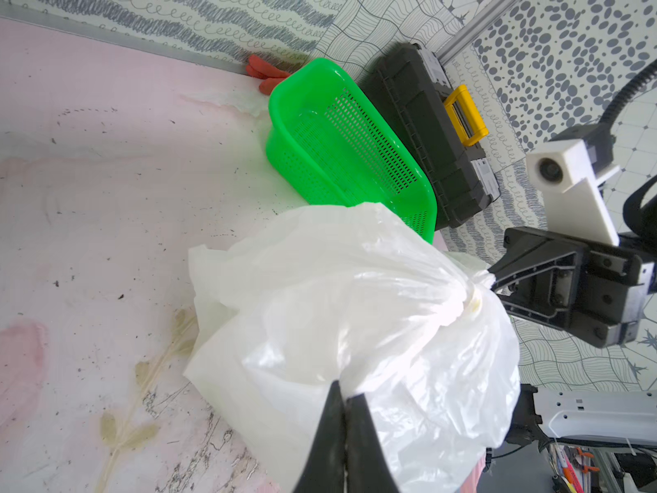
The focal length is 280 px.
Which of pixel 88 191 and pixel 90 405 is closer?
pixel 90 405

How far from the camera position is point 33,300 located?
26.0 centimetres

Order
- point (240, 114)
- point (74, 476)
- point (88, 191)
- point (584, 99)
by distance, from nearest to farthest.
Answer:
point (74, 476) < point (88, 191) < point (240, 114) < point (584, 99)

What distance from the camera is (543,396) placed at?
460 mm

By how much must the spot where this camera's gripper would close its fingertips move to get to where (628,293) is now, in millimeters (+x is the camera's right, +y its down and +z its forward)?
(203, -17, 84)

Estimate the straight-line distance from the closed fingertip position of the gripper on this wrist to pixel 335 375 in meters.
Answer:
0.008

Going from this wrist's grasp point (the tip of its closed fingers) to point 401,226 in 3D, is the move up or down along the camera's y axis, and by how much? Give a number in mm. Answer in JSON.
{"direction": "up", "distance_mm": 58}

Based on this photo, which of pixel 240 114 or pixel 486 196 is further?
pixel 486 196

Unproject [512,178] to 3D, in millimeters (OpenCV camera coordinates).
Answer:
(486, -167, 697)

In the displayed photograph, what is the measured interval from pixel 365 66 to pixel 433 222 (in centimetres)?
40.6

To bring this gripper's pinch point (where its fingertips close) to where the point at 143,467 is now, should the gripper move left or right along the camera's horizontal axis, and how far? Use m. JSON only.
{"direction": "left", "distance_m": 0.174}

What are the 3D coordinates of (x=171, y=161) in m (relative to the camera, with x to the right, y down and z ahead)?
(-0.204, -0.105, 0.374)

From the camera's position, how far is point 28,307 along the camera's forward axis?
0.257 m

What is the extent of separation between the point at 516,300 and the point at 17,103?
513mm

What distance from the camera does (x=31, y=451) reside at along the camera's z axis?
0.769 feet

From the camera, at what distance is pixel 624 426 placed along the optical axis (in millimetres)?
382

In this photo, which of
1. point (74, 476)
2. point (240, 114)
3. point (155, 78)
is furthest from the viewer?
point (240, 114)

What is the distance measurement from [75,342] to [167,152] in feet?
0.736

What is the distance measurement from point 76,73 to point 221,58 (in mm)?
226

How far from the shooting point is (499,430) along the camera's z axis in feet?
0.404

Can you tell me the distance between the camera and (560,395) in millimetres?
450

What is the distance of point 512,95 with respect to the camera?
2.169 ft

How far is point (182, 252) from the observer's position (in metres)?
0.347

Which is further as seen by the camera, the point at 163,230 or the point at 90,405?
the point at 163,230

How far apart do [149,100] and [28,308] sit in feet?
0.872

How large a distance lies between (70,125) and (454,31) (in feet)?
2.653

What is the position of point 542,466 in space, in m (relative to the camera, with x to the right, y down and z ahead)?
(0.568, 0.544, 0.710)
